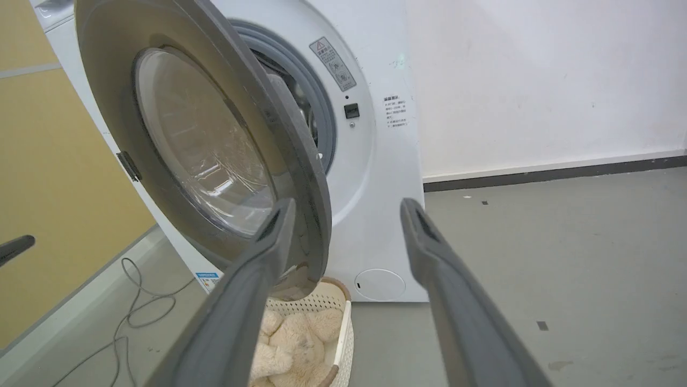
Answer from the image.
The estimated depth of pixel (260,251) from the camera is 8.2 cm.
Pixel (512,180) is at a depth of 92.4 cm.
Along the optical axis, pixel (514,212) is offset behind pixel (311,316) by 27.1 cm.
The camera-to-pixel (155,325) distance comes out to 75.3 cm.
